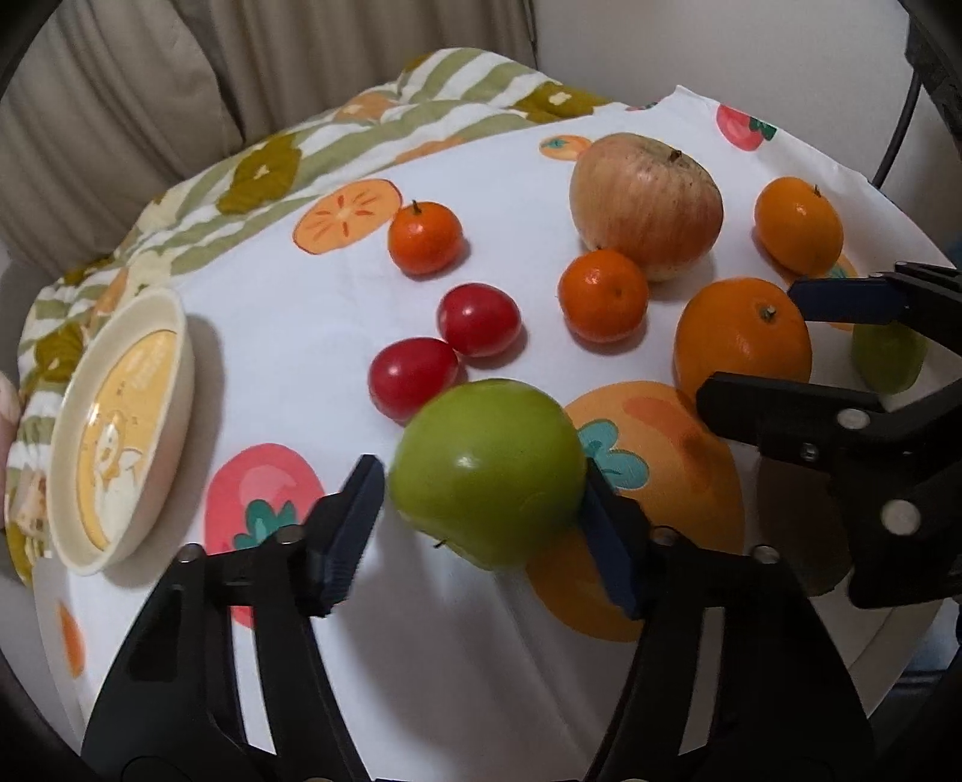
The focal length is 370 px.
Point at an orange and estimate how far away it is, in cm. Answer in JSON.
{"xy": [602, 292], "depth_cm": 12.8}
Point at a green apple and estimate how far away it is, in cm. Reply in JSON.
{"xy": [489, 465], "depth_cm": 8.2}
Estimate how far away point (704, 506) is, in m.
0.109
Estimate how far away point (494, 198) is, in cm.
21.2
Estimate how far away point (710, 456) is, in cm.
11.7
